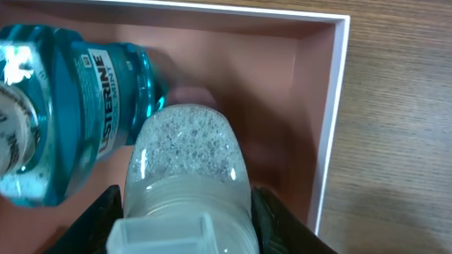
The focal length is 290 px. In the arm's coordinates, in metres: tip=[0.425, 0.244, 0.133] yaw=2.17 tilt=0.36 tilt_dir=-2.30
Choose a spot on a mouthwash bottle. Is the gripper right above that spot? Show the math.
Mouthwash bottle: pixel (75, 114)
Spot straight below the gripper: (193, 199)
Offset right in the image: about -0.048 m
Offset up in the image: about 0.026 m
Image right, in the arm's axes = (cos(yaw), sin(yaw)) = (cos(2.17), sin(2.17)) = (-0.564, 0.826)
Image up, in the arm's axes = (-sin(yaw), cos(yaw)) = (-0.826, -0.564)
Move = offset right * image right + offset up * image up = -0.048 * (-0.564, 0.826) + 0.026 * (-0.826, -0.564) = (0.006, -0.054) m
Target = tip + move = (0.425, 0.244) + (0.006, -0.054) = (0.431, 0.190) m
Length of the move = sqrt(0.006^2 + (-0.054)^2) = 0.054 m
Lined up (within 0.02 m)? 0.054 >= 0.02, so no
